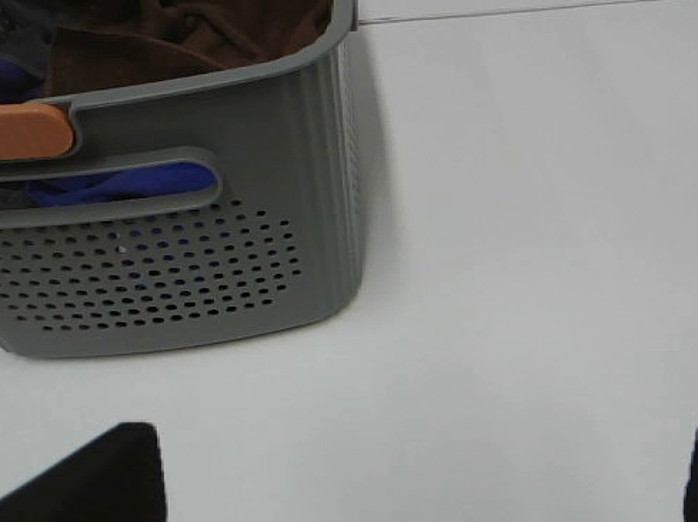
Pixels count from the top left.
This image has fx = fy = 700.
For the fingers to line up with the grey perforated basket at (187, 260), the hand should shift 12.1 centimeters to the left.
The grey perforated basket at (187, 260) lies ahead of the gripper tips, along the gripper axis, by 25.3 centimeters.
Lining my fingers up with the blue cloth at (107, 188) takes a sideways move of 14.6 centimeters to the left.
